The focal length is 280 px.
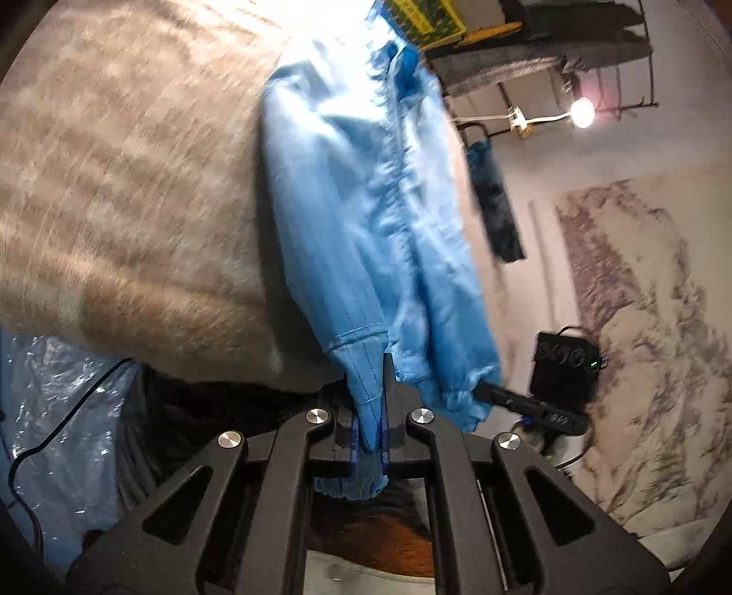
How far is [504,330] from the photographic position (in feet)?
2.257

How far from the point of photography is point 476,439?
0.230 ft

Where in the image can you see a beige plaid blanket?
(128, 192)

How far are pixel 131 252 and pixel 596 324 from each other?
149.0 cm

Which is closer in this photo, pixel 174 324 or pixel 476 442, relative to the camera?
pixel 476 442

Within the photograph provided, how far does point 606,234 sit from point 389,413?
5.184ft

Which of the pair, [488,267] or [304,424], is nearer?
[304,424]

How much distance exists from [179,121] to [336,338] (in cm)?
14.1

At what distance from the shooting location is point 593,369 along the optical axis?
8.51 inches

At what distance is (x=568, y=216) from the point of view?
47.30 inches

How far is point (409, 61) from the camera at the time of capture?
0.278m

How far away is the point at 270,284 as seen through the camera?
0.145 meters

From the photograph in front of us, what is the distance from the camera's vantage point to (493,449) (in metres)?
0.063

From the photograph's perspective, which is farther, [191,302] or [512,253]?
[512,253]

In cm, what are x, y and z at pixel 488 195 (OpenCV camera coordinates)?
(29.1, -23.5, 61.4)

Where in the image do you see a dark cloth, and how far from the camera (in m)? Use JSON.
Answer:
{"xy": [496, 206], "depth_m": 0.634}

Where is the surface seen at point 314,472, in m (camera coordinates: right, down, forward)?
(-0.014, 0.048, 0.065)

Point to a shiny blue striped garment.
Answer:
(366, 219)

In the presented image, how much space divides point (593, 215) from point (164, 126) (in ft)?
5.485

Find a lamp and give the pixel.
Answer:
(581, 109)

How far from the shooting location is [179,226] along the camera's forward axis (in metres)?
0.108
